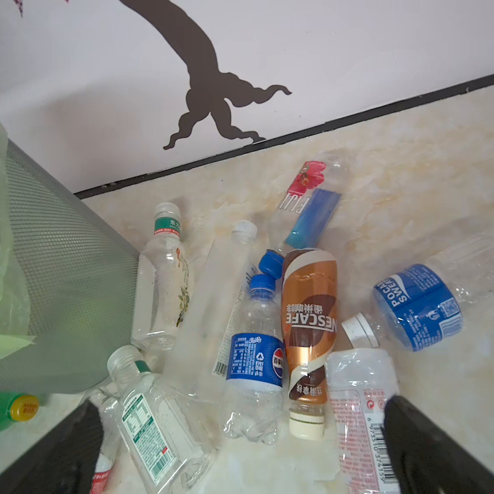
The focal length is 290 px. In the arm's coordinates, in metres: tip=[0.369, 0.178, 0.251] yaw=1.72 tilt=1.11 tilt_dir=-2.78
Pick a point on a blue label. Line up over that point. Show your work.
Blue label: pixel (257, 355)
Where the gripper would land: (333, 443)
Offset right in the picture ~ -0.053 m
Offset up in the picture ~ 0.067 m
Picture right, in the arm's axes = (cos(yaw), sin(yaw)) = (cos(1.72), sin(1.72)) = (-0.149, 0.989)
Picture up, in the arm's axes = (-sin(yaw), cos(yaw)) = (-0.989, -0.149)
Move = offset right * picture right + offset up * picture up = -0.053 * (-0.149, 0.989) + 0.067 * (-0.989, -0.149) = (-0.058, -0.062) m
New position = tip + move = (0.369, 0.178) + (-0.058, -0.062) = (0.311, 0.116) m
Distance to move = sqrt((-0.058)**2 + (-0.062)**2) = 0.085 m
Lined up to begin with (within 0.02 m)? 0.085 >= 0.02, so no
